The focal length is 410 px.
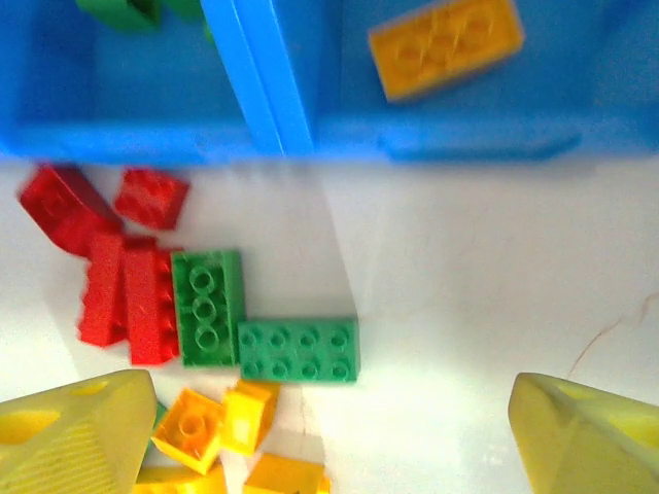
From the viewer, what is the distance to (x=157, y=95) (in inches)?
9.41

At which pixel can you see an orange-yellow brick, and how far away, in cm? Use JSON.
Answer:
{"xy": [446, 46], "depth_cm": 18.6}

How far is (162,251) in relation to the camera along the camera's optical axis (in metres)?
0.219

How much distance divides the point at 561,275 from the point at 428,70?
12.2 centimetres

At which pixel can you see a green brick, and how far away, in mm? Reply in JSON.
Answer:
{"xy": [299, 350], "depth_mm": 212}

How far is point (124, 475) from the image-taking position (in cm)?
8.2

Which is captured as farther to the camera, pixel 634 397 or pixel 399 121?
pixel 634 397

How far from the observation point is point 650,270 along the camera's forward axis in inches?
7.73

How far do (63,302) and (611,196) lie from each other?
12.80 inches

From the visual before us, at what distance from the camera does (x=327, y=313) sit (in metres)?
0.228

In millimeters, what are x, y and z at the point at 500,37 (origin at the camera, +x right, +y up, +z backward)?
(78, 94, -181)

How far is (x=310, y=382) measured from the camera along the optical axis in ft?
0.696

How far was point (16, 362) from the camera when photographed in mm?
271

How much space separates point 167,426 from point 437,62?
0.236 m

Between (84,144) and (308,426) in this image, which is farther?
(308,426)

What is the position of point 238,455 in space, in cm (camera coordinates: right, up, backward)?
(-5.4, -12.6, -24.3)

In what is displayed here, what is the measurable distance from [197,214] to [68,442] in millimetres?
186

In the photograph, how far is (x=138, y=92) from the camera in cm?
24.1

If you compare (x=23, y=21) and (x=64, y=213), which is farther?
(x=64, y=213)
